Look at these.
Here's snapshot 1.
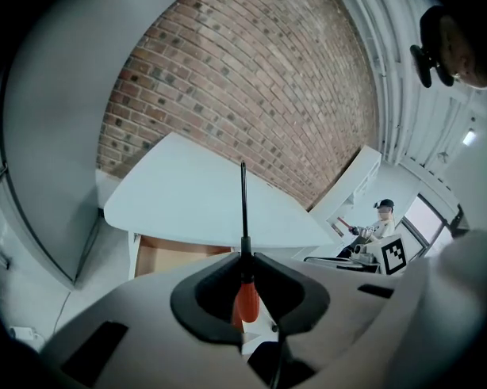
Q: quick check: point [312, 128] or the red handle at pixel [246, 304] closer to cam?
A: the red handle at pixel [246, 304]
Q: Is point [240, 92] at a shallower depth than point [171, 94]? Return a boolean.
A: false
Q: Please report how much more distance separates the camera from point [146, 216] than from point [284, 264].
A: approximately 7.5 centimetres
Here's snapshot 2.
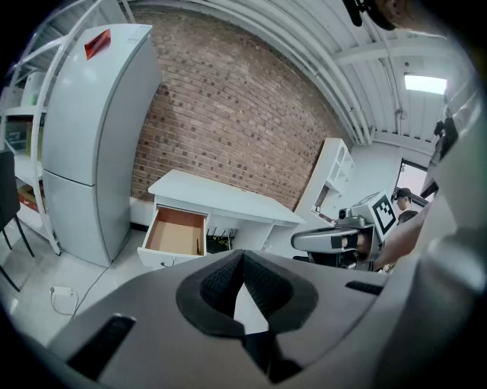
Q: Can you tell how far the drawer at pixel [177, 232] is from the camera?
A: approximately 63.7 centimetres
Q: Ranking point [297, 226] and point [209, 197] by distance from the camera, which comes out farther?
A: point [297, 226]
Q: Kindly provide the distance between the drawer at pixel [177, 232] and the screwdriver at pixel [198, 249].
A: approximately 17.4 centimetres
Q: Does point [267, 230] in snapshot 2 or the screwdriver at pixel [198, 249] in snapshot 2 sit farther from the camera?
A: point [267, 230] in snapshot 2
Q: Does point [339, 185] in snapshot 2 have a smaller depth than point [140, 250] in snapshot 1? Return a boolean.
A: false
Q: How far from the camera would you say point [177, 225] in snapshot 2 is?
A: approximately 67.6 centimetres
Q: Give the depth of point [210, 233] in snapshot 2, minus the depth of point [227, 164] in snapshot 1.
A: 64.1 centimetres
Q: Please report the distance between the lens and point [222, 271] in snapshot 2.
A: approximately 7.0 centimetres
